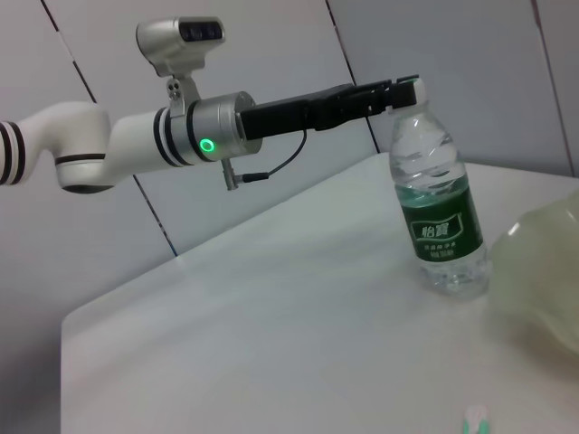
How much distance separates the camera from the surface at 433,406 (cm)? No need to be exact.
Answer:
~37 cm
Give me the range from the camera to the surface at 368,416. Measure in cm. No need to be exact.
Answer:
~38 cm
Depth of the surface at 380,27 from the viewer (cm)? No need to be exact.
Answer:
~82 cm
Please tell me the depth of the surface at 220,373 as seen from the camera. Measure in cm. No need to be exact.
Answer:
~50 cm
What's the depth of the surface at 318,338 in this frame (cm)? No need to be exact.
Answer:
~50 cm
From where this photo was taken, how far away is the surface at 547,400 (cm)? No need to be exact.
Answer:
~34 cm
